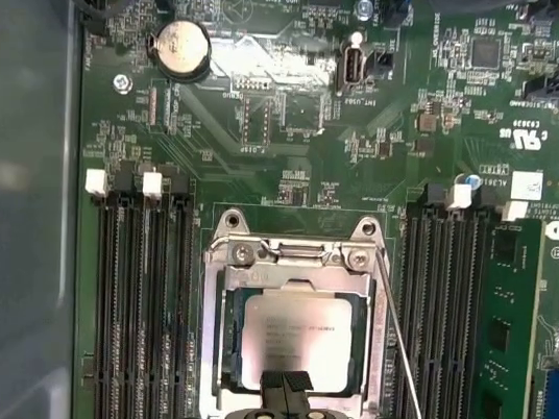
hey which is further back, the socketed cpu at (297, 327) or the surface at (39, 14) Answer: The socketed cpu at (297, 327).
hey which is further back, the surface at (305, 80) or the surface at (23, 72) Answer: The surface at (305, 80).
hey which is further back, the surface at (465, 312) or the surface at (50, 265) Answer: The surface at (465, 312).
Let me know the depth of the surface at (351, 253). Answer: Around 16.9cm.
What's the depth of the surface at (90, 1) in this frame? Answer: Around 15.7cm.
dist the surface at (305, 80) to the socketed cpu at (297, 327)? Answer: Around 10.1cm.
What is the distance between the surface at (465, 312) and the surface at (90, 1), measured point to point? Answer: Around 19.6cm.
